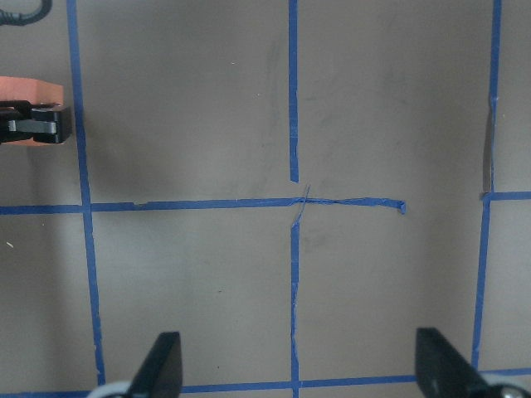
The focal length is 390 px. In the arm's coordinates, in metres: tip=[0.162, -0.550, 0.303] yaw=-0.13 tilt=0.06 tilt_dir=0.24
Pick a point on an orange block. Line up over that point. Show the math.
Orange block: at (15, 89)
Where the gripper would land: (265, 228)
Gap right in the picture ~ -0.240 m
Gap up in the picture ~ 0.153 m
Picture right, in the arm's axes = (cos(yaw), sin(yaw)) = (cos(-0.13), sin(-0.13)) = (0.992, -0.130)
Picture up, in the arm's axes = (-sin(yaw), cos(yaw)) = (0.130, 0.992)
Move = gap right * picture right + gap up * picture up = -0.240 * (0.992, -0.130) + 0.153 * (0.130, 0.992) = (-0.218, 0.183) m
New position = tip + move = (0.162, -0.550) + (-0.218, 0.183) = (-0.056, -0.367) m
Distance to move = sqrt((-0.218)**2 + 0.183**2) = 0.285 m
Lined up before moving (within 0.02 m)? 0.285 >= 0.02, so no
